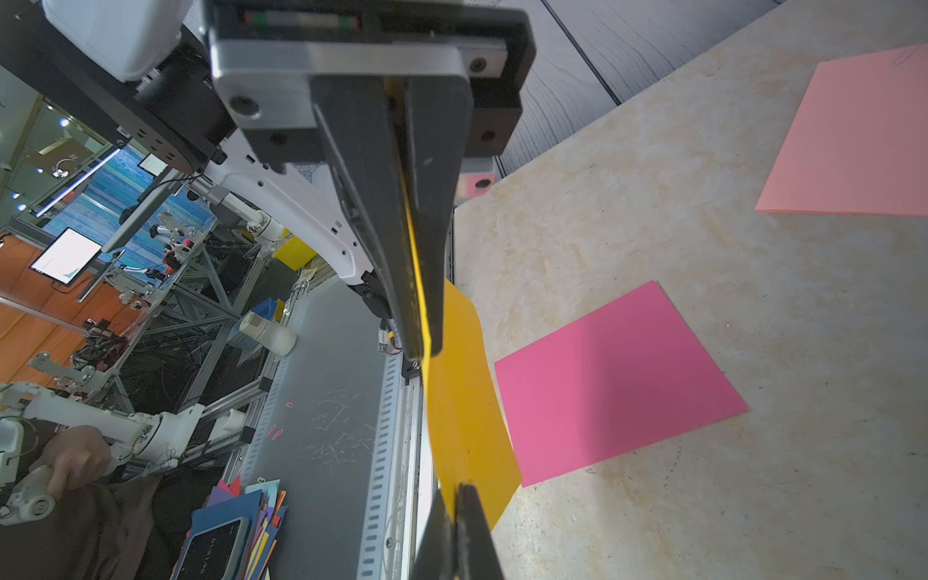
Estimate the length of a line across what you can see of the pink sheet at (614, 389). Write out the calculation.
Physical size ≈ 14.1 cm
Edge pixels: (588, 314), (636, 448)
Size in pixels = √((636 - 588)² + (448 - 314)²) = 142 px
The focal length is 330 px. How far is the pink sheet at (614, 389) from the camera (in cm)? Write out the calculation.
Distance from the camera = focal length × physical size / size in pixels = 330 × 14.1 / 142 = 32.8 cm
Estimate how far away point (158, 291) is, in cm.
231.5
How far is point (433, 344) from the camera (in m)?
0.105
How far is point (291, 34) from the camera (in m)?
0.085
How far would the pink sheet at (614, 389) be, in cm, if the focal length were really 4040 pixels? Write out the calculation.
Distance from the camera = focal length × physical size / size in pixels = 4040 × 14.1 / 142 = 401.2 cm
